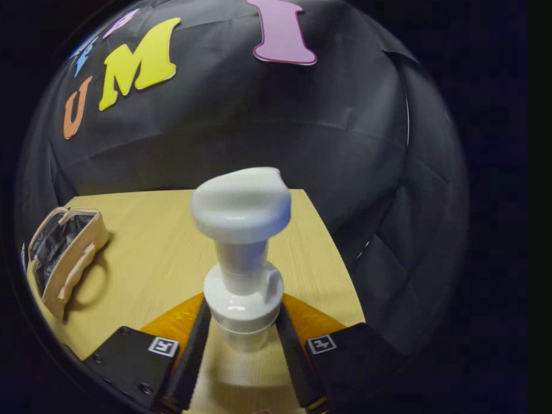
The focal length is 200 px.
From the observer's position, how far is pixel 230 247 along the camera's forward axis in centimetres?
7.5

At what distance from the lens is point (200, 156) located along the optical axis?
55.8 cm

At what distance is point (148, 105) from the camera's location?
0.437 meters

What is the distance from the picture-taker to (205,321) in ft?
0.326

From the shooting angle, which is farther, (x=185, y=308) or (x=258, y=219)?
(x=185, y=308)

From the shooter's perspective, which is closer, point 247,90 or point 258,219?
point 258,219

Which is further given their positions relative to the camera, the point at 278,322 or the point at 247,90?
the point at 247,90

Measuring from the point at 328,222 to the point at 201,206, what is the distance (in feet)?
2.359

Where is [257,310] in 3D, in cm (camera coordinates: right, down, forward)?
(-0.8, 6.7, 9.8)

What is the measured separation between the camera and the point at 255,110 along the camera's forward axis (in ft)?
1.641

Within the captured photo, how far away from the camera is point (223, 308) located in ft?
0.318

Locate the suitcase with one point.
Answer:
(65,253)

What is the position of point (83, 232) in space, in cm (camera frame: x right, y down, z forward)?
(-37.8, 4.8, 24.4)

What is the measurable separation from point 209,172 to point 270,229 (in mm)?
574

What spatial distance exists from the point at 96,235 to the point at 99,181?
17.68 inches

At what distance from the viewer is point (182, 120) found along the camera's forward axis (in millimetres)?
484

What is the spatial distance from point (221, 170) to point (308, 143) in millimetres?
288

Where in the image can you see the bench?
(146,253)

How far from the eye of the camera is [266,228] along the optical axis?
70mm
